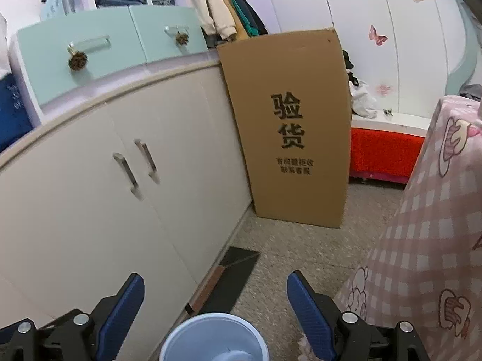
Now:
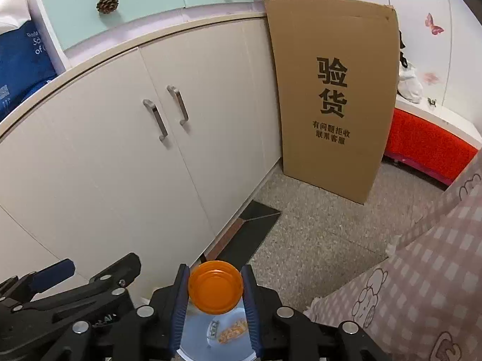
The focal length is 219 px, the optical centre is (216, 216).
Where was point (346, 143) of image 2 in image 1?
[311, 172]
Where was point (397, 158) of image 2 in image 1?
[365, 176]
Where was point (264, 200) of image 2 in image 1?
[241, 244]
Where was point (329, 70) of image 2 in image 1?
[283, 105]
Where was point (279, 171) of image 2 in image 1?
[251, 214]
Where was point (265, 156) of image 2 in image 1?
[236, 201]
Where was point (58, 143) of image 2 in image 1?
[36, 193]
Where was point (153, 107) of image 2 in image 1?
[123, 160]
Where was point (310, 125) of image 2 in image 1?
[274, 162]
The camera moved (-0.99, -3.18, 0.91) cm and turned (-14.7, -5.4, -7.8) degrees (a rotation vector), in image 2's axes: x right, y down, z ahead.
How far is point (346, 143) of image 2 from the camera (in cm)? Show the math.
In image 1: (311, 172)
Lens distortion: too large to triangulate
Depth by eye ≈ 68.6 cm
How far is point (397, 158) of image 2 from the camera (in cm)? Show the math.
In image 1: (365, 176)
Lens distortion: too large to triangulate
Depth by eye ≈ 83.5 cm
